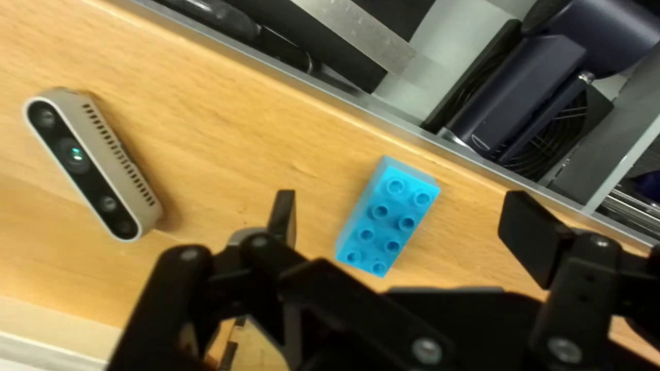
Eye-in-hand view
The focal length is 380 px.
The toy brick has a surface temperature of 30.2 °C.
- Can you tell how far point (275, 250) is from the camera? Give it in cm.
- 11.0 cm.
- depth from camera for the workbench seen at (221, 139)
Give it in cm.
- 22.7 cm.
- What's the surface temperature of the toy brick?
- 30.2 °C
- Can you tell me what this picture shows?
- A light-blue toy brick and a small camera-like device with a row of lenses lie on a wooden surface, with black gripper fingers in the foreground and an open drawer or tray of tools along the top.
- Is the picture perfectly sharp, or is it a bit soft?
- A bit soft
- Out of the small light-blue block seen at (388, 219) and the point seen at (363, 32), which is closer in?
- The small light-blue block.
